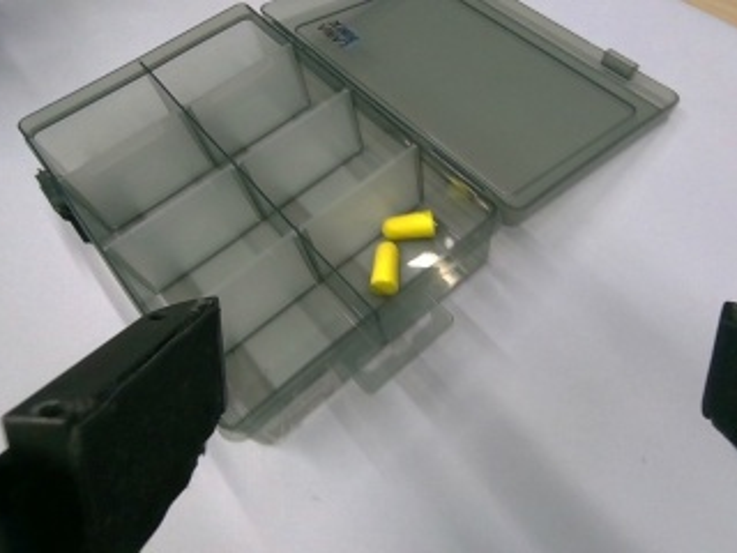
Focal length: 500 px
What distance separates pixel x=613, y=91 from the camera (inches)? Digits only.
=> 10.4
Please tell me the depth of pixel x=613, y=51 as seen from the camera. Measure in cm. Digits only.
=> 26.9
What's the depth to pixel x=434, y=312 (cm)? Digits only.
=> 22.5
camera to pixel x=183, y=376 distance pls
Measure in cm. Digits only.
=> 7.6
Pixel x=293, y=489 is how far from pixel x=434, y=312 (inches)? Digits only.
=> 3.7
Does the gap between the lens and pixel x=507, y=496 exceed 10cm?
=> yep
